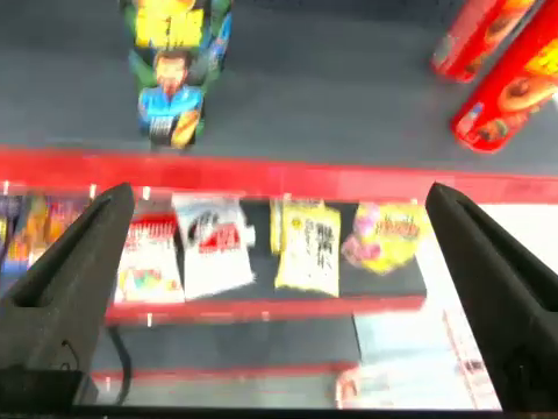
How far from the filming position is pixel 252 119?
0.418m

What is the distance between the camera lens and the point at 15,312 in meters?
0.074

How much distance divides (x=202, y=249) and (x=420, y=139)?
43.7cm

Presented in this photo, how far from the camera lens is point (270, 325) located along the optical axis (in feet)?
3.613

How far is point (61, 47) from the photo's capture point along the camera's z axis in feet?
1.403

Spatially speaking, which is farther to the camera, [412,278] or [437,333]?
[437,333]

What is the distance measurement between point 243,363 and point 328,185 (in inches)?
30.71

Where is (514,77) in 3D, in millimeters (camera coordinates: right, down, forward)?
(238, -134, 411)

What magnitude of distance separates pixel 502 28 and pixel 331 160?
11.39 inches

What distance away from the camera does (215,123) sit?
39.9 centimetres

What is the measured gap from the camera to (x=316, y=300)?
2.508 feet

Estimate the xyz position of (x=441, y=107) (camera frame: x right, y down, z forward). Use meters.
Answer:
(0.204, -0.128, 0.504)

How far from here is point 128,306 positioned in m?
0.680

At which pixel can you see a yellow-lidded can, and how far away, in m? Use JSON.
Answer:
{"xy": [173, 70], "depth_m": 0.291}

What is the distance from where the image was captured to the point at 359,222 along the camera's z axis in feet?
2.443

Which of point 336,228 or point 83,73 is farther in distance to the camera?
point 336,228

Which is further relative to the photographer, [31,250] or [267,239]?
[267,239]

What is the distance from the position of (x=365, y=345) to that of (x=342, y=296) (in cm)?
51.5
